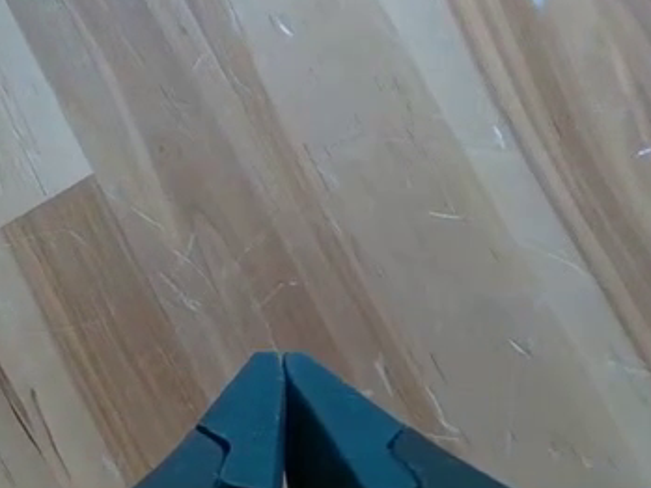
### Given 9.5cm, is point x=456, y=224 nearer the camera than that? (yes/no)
No

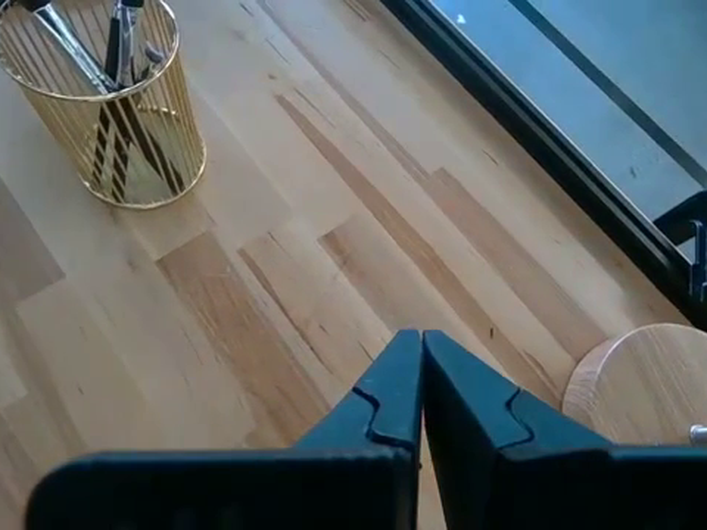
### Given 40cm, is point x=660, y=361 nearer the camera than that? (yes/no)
Yes

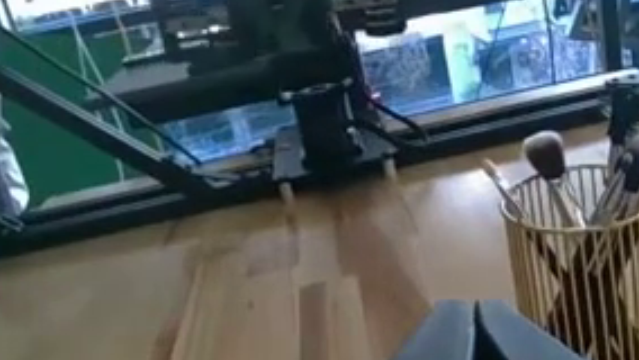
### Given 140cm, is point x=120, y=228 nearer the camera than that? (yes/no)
Yes

